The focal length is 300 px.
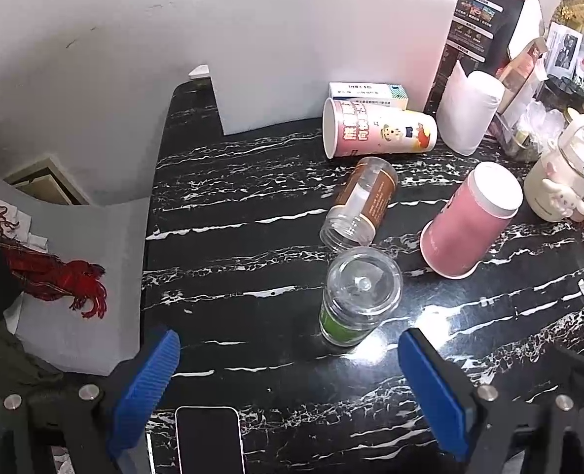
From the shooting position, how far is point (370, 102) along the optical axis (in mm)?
417

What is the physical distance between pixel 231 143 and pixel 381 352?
1.247 feet

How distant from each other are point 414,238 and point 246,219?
0.726ft

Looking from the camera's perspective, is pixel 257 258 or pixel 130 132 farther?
pixel 130 132

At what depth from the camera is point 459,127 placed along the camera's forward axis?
412 millimetres

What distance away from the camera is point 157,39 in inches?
18.87

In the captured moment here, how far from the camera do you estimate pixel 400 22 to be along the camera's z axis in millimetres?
320

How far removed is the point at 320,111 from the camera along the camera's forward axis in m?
0.479

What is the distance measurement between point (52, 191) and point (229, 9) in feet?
2.706

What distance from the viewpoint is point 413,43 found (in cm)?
35.0

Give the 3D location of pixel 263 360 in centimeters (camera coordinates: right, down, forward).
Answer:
(-3.1, 13.4, 30.9)

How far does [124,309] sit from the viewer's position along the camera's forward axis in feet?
2.096

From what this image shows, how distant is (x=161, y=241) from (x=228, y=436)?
0.264 m

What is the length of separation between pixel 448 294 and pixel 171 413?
1.165ft

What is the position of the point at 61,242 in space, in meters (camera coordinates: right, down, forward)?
(-0.664, 0.012, 0.691)

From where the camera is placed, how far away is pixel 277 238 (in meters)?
0.381

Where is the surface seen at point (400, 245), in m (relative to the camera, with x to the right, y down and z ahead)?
(0.138, 0.011, 0.369)

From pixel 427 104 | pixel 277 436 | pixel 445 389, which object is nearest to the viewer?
pixel 445 389

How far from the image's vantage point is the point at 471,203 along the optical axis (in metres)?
0.256

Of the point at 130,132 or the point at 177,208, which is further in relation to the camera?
the point at 130,132

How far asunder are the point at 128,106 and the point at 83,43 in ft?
0.682

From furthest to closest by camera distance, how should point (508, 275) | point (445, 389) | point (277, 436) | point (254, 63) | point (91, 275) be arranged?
1. point (91, 275)
2. point (254, 63)
3. point (508, 275)
4. point (277, 436)
5. point (445, 389)

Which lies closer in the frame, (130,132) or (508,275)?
(508,275)
